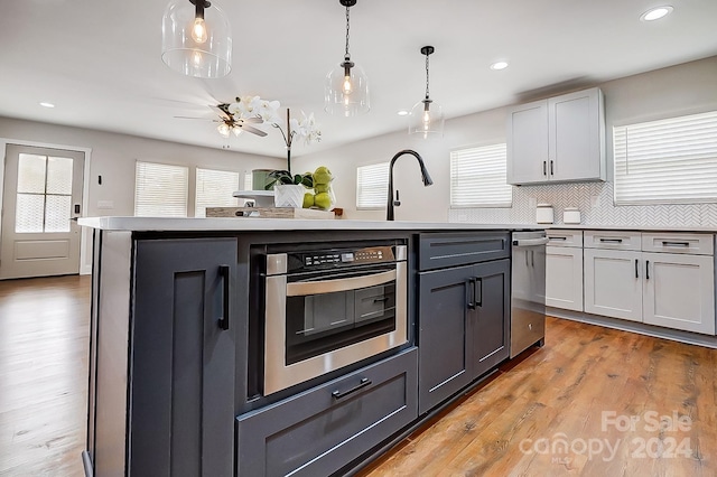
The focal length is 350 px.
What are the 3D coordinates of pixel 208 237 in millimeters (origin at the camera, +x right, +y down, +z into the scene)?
(-357, -1, 836)

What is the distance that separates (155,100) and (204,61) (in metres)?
3.18

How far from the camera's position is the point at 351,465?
1.27 m

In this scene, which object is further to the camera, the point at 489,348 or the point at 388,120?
the point at 388,120

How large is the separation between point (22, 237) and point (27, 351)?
4.39 metres

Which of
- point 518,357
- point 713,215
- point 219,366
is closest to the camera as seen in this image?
point 219,366

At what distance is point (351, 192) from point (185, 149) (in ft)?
11.2

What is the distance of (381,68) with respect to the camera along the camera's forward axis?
363 centimetres

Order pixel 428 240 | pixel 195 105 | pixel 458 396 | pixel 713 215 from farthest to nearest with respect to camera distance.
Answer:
1. pixel 195 105
2. pixel 713 215
3. pixel 458 396
4. pixel 428 240

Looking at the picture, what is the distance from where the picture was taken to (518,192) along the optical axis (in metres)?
4.54

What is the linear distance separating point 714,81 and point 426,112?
2.69m

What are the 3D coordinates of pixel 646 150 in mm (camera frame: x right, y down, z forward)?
(2938, -896, 3570)

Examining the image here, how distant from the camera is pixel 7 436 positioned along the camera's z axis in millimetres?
1473

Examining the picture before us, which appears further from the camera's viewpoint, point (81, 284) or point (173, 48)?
point (81, 284)

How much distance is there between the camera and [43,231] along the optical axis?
18.7 feet

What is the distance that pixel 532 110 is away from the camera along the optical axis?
405 centimetres

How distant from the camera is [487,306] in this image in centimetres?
194

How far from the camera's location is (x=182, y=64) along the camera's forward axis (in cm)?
201

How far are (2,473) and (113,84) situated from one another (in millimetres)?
4167

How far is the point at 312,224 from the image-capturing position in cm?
103

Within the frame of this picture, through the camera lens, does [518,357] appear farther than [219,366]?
Yes

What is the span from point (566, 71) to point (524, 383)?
3.22m

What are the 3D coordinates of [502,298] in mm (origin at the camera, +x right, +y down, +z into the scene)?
(860, 358, 2096)
